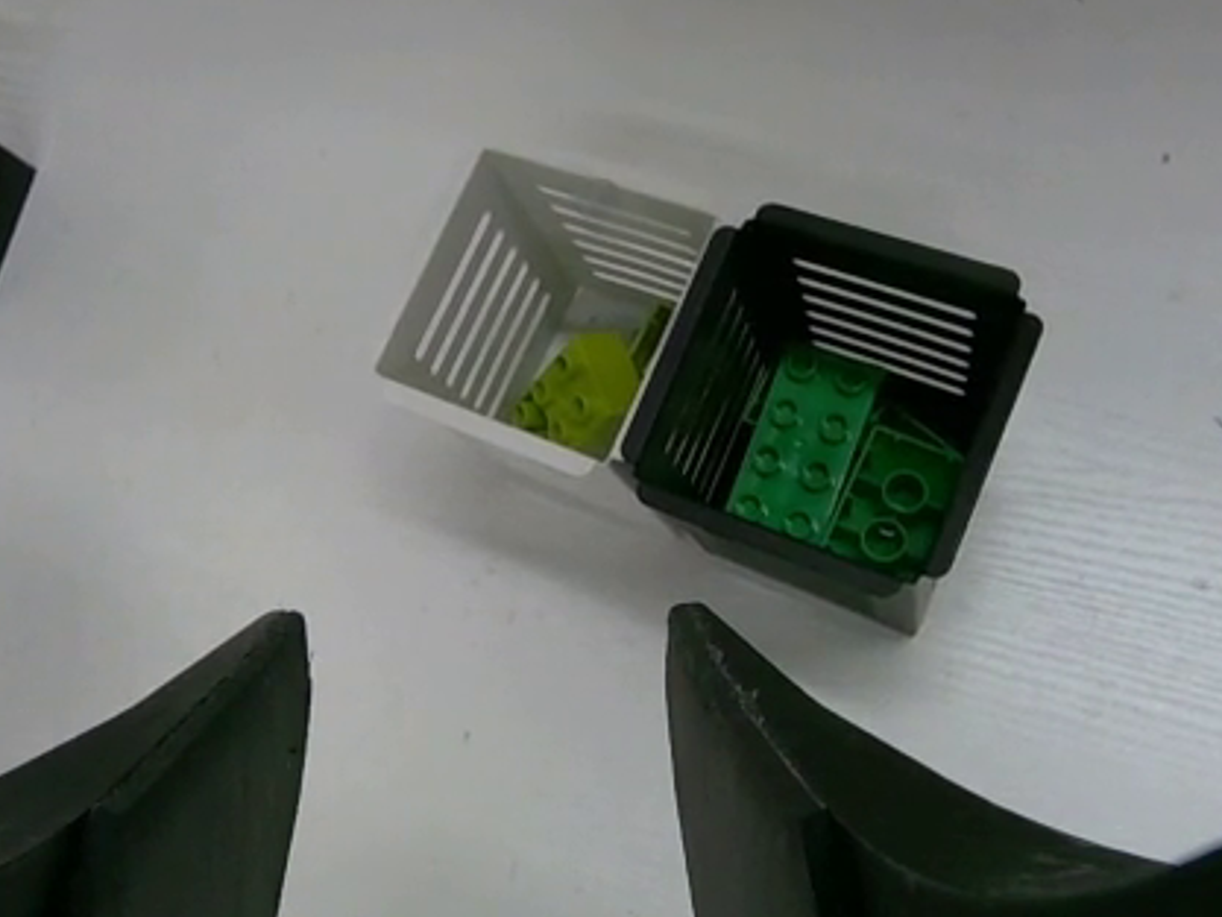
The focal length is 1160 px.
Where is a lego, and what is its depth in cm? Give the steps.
Position in the image: (819, 408)
Opposite edges: (757, 427), (854, 460)
Span in the image = √((854 - 757)² + (460 - 427)²) = 102 px
Actual span ≈ 3.1 cm
Depth = focal length · actual span / span in the image = 1160 · 3.1 / 102 = 35.3 cm
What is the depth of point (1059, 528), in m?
0.36
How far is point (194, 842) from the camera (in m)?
0.10
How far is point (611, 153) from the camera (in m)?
0.44
